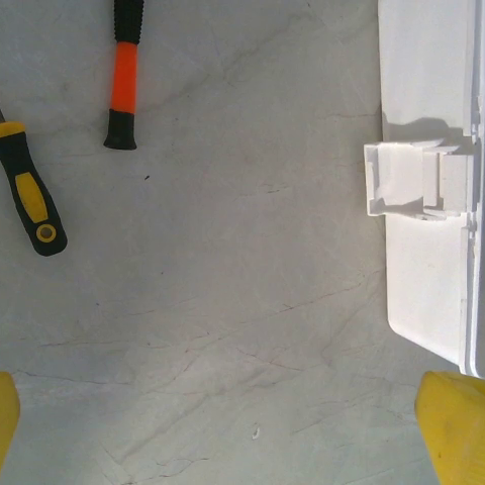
To group a napkin with the orange-and-black handle @ [119, 123], which side of the photo, left or right, should it be placed on?
a: left
b: right
Answer: a
From the camera's view, is it false that the yellow-and-black screwdriver @ [7, 136] is to the left of the gripper?
a: no
b: yes
Answer: a
If the robot clears objects from left to right in the image, which does it pick first, the yellow-and-black screwdriver @ [7, 136] or the orange-and-black handle @ [119, 123]?
a: the orange-and-black handle
b: the yellow-and-black screwdriver
Answer: b
